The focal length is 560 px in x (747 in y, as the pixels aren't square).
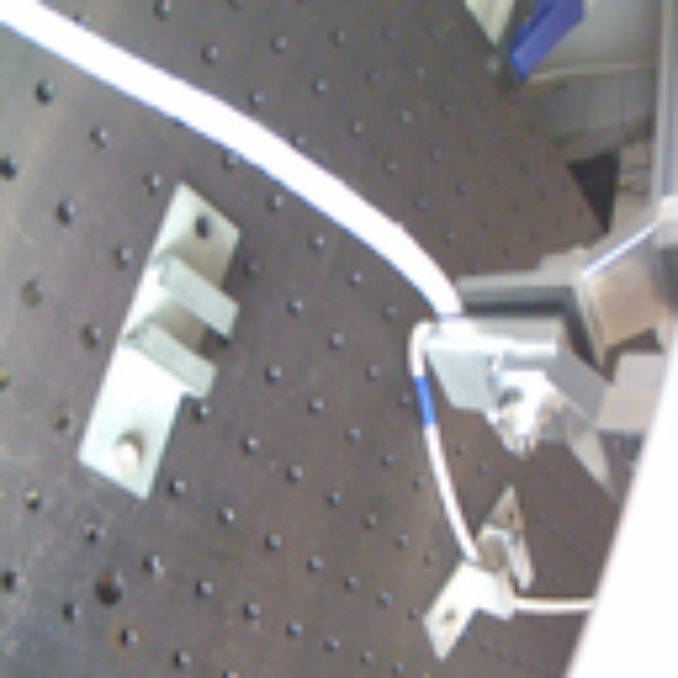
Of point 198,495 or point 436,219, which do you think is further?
point 436,219

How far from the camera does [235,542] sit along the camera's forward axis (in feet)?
0.749

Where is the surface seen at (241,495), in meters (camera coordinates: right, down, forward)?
(-0.040, 0.050, 0.230)

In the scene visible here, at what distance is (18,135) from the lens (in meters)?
0.175

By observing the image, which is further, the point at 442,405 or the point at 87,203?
the point at 442,405

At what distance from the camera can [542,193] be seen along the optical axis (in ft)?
1.209

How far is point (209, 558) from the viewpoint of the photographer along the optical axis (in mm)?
221

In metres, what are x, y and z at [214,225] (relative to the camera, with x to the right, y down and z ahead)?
(-0.048, -0.034, 0.220)

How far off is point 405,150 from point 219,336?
0.128 meters

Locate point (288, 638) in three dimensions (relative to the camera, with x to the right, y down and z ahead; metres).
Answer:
(-0.021, 0.104, 0.243)

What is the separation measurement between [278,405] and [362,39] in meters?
0.146

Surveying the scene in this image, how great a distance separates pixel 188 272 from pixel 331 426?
9.8 cm

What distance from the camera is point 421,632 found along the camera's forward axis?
0.294m

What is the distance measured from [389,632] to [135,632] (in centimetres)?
13.8

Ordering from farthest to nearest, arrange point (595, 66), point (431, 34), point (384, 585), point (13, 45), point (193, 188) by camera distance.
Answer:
point (595, 66) > point (431, 34) > point (384, 585) > point (193, 188) > point (13, 45)

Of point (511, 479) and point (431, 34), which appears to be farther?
point (511, 479)

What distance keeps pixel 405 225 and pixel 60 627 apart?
215mm

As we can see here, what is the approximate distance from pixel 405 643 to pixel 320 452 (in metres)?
0.103

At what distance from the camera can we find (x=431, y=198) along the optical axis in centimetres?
29.9

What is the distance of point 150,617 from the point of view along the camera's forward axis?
204 millimetres

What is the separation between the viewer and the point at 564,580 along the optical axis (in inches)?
15.30

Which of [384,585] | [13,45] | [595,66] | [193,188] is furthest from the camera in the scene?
[595,66]

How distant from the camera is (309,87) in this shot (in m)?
0.251
